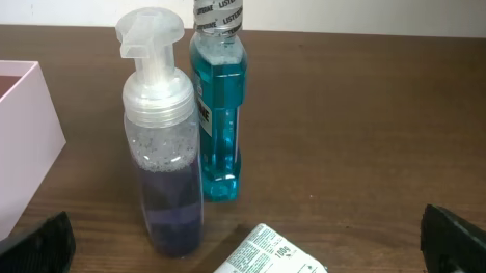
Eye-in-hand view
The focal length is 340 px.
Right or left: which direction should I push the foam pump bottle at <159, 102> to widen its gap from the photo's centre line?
left
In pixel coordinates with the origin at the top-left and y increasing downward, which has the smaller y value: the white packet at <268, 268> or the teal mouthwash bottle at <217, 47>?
the teal mouthwash bottle
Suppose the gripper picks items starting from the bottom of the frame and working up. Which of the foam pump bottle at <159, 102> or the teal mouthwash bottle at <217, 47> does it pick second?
the teal mouthwash bottle
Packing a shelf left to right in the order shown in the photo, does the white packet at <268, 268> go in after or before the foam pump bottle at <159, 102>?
after
